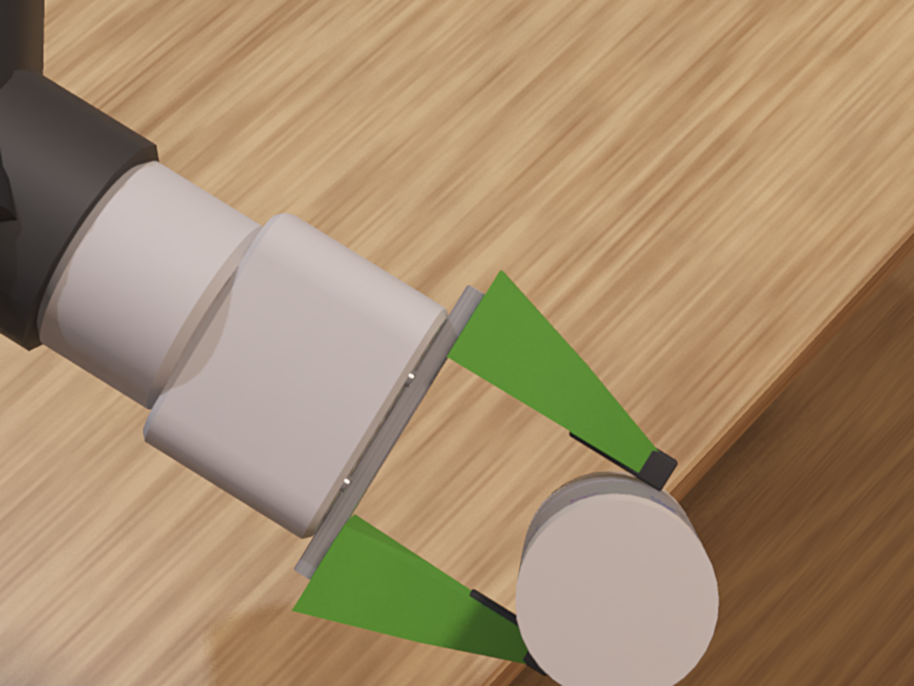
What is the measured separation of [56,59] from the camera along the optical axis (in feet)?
3.169

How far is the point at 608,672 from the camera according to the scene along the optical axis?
1.656 feet

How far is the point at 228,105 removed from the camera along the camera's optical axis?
95.0cm

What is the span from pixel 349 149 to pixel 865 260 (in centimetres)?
24.4

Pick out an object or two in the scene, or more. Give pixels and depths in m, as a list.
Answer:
- bottle [614, 585]: 0.504 m

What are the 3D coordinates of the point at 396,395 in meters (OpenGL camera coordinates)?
(-0.017, -0.014, -0.545)

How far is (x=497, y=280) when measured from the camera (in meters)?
0.547

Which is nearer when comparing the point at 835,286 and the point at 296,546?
the point at 296,546

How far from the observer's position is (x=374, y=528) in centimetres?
57.6

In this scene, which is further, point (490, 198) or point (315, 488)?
point (490, 198)

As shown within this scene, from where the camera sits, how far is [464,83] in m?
0.955

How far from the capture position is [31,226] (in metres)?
0.534

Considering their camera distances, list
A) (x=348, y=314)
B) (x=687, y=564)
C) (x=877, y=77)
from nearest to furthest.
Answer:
(x=687, y=564), (x=348, y=314), (x=877, y=77)

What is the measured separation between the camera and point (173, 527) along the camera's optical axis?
840mm

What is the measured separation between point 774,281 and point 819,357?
0.723 meters

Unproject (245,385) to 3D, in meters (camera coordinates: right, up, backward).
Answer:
(-0.058, -0.012, -0.544)

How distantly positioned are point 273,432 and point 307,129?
41.8 centimetres

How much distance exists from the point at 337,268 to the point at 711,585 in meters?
0.133
